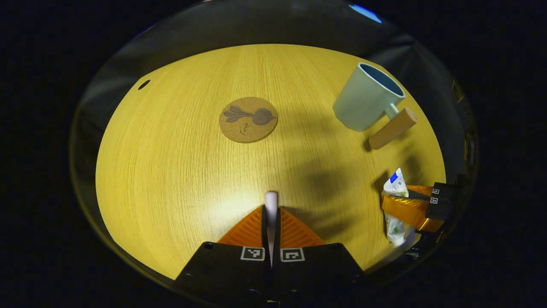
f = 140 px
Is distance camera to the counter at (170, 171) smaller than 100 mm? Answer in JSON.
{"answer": false}
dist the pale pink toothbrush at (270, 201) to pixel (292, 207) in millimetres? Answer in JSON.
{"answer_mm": 30}
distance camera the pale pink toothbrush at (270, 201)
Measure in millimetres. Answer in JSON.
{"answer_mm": 140}
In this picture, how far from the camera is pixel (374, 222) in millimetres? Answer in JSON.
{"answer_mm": 144}
